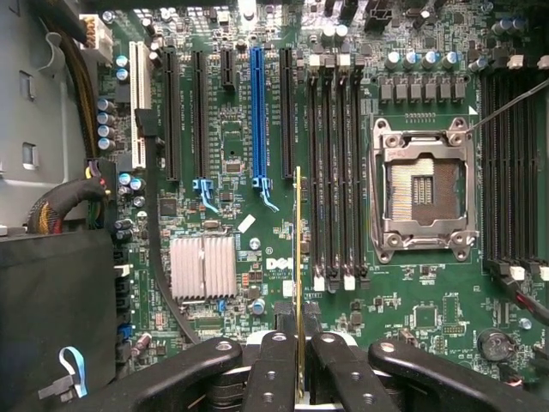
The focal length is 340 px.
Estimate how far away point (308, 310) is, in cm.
15.1
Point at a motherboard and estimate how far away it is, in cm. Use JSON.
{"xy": [364, 94], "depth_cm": 24.4}
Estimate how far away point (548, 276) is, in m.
0.228
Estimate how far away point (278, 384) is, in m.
0.081
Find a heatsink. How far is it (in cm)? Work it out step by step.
Position in the image: (202, 261)
Opposite edges: (171, 269), (235, 266)
Apparent span = sqrt((235 - 171)**2 + (269 - 266)**2) = 64 px
True span ~ 4.4 cm
Depth = focal length * true span / apparent span = 340 * 4.4 / 64 = 23.4 cm
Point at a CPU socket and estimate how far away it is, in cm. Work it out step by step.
Position in the image: (422, 169)
Opposite edges: (422, 130), (424, 249)
Apparent span = sqrt((424 - 422)**2 + (249 - 130)**2) = 119 px
True span ~ 8.5 cm
Depth = focal length * true span / apparent span = 340 * 8.5 / 119 = 24.3 cm
